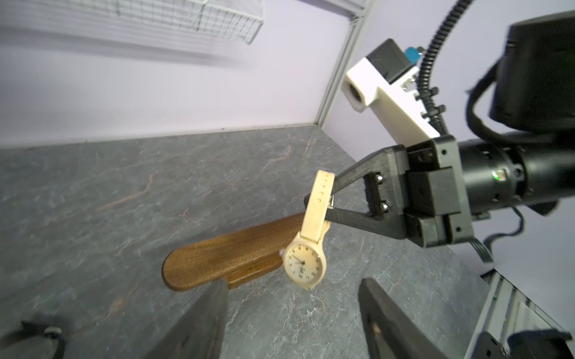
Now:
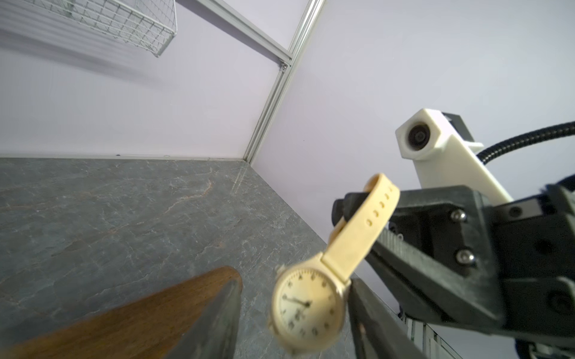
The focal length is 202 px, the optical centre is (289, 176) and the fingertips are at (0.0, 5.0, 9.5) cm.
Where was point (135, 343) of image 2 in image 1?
[265, 248]
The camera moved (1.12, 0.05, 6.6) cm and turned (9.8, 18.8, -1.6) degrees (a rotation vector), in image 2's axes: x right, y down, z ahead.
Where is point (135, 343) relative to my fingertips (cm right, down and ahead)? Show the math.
Match in image 1: (265, 248)
Lens distortion: small
Corrected for the turn = (265, 248) rotated by (-9.8, -18.8, 1.6) degrees = (183, 299)
Shift in x = 183 - 135 = 48 px
Pixels from centre = 183 - 289 = -106 px
Depth = (focal length * move right - pixels from centre * move ahead) / shift = (202 * 1.12 - (-106) * 6.6) / 48 = (226.24 - (-699.6)) / 48 = 925.84 / 48 = 19.3 cm
Right of the camera: about -14.9 cm
Down from the camera: about 15.0 cm
From the fingertips = (right, down, depth) - fingertips = (-14.9, 15.0, 19.3) - (0.0, 5.0, 9.5) = (-14.9, 10.0, 9.8) cm
Between the fingers? no
